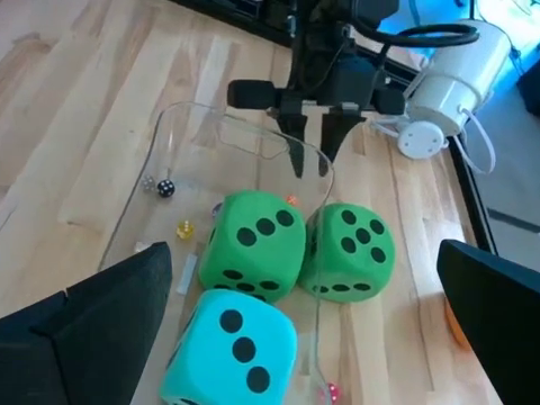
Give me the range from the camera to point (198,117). Around 47 centimeters
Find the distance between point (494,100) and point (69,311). Around 368 centimeters
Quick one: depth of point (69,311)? Around 7 centimeters
